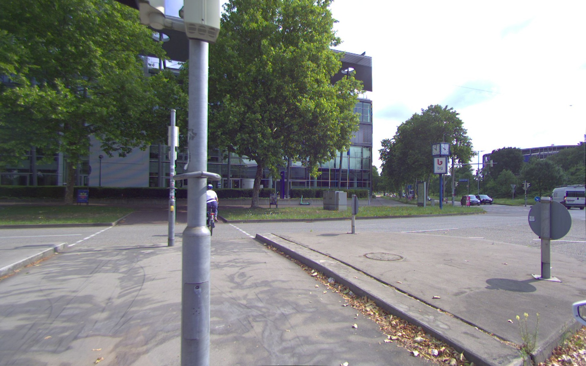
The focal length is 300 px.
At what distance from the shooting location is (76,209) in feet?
59.7

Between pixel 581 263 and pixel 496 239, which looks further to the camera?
pixel 496 239

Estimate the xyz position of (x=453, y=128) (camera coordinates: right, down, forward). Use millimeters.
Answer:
(24193, -8255, 45862)

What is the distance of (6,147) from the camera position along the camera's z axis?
50.3 feet

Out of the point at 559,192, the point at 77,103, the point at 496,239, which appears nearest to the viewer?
the point at 496,239

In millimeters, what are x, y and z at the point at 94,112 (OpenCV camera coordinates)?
(-10372, -3596, 15505)

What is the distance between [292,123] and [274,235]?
435 inches

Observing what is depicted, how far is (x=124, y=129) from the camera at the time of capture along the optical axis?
61.4ft

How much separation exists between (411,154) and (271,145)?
36354 millimetres

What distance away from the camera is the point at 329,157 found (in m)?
20.9

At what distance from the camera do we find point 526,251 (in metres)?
6.95

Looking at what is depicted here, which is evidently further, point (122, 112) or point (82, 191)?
point (82, 191)

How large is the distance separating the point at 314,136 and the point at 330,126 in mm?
2146

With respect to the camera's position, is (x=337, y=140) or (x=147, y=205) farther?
(x=147, y=205)

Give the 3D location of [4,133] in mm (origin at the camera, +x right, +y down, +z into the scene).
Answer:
(-16220, -2758, 16771)

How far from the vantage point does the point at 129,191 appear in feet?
89.0

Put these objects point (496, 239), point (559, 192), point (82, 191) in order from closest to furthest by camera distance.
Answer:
point (496, 239) < point (82, 191) < point (559, 192)

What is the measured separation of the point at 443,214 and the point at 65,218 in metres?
22.2

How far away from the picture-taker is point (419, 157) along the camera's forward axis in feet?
155

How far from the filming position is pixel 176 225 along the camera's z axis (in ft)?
45.8

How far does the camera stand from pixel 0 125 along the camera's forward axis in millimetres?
16982

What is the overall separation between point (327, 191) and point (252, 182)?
1309 centimetres

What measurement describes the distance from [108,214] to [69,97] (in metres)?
6.46
